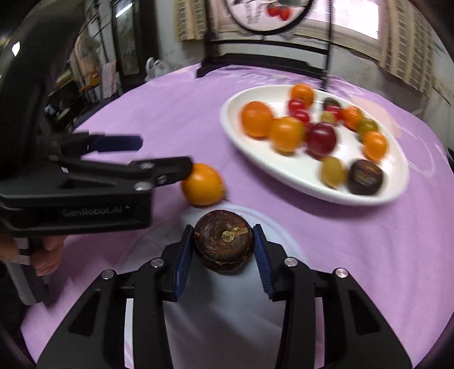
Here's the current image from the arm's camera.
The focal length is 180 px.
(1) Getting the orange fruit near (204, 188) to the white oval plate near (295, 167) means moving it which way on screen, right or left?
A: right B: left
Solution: A
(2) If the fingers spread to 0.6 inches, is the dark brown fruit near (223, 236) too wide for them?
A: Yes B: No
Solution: A
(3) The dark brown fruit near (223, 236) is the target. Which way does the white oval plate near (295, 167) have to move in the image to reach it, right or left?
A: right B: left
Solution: B
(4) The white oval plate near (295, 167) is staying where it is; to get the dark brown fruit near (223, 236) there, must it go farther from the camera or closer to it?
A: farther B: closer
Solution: A
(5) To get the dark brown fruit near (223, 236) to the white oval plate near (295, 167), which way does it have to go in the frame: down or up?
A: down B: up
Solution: B
